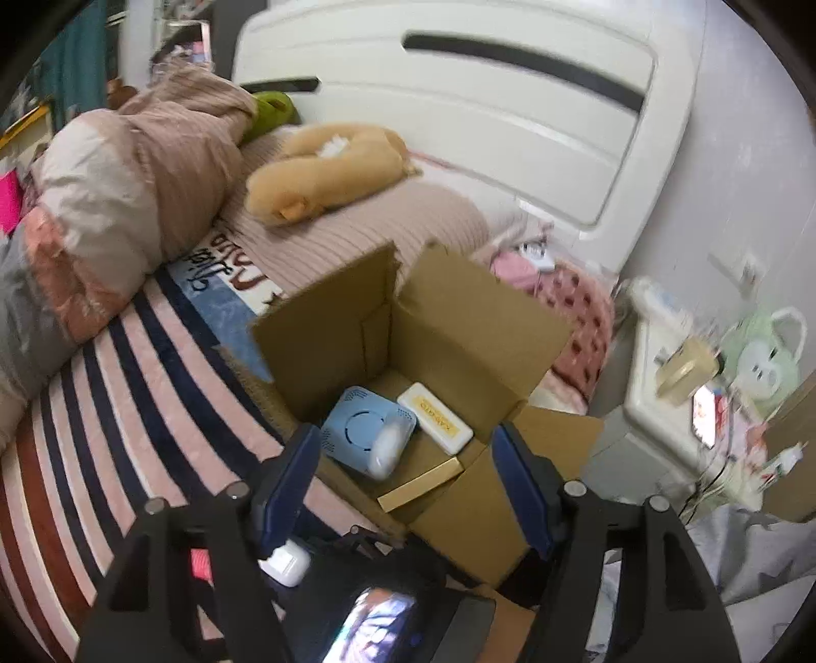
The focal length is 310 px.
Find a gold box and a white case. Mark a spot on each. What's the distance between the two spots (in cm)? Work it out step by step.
Gold box: at (421, 482), depth ≈ 27.6 cm
White case: at (435, 417), depth ≈ 31.5 cm
Difference across the image ≈ 5.8 cm
Depth difference = 31.5 - 27.6 = 3.9 cm
Distance = sqrt(difference across the image^2 + depth difference^2) = sqrt(5.8^2 + 3.9^2) = 7.0 cm
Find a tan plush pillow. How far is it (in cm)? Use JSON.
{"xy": [327, 174], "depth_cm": 41.3}
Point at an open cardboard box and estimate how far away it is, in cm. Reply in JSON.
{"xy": [480, 306], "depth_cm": 25.1}
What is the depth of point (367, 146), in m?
0.48
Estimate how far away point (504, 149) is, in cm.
52.0
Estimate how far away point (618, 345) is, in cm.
62.0
